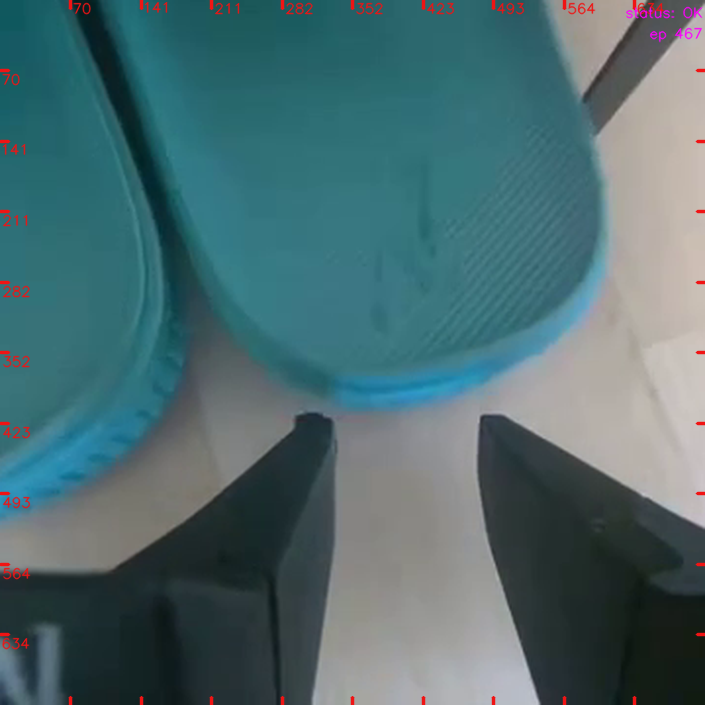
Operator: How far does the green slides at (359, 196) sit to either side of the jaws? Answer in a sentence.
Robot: Centering the tool tip on the green slides at (359, 196) calls for a sideways translation of 0.007 m to the left.
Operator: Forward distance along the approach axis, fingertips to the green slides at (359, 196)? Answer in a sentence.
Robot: The approach-axis offset between the TCP and the green slides at (359, 196) is 0.024 m.
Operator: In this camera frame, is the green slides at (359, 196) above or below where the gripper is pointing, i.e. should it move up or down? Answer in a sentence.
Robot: To line up on the green slides at (359, 196), the camera view shows the gripper should go up.
